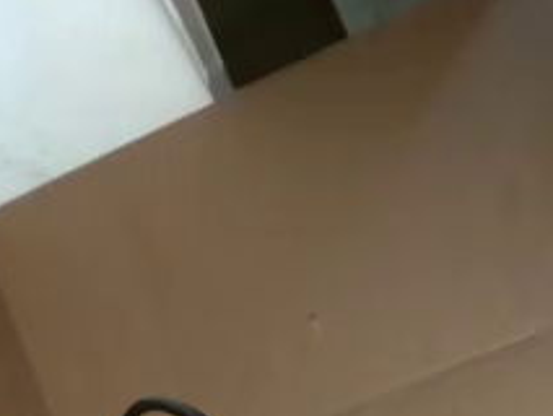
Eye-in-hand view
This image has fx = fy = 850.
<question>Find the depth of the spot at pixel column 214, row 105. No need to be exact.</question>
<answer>1075 mm</answer>
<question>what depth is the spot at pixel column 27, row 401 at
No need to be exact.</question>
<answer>1008 mm</answer>
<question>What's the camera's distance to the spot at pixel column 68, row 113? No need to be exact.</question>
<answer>850 mm</answer>
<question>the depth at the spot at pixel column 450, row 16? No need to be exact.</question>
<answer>1057 mm</answer>
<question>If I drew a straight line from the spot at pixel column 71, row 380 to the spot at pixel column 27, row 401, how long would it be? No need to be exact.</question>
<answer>73 mm</answer>
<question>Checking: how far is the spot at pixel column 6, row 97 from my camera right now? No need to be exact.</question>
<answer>726 mm</answer>
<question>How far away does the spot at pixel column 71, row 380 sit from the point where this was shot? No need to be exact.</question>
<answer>1064 mm</answer>
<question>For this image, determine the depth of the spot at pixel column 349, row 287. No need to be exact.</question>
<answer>1042 mm</answer>
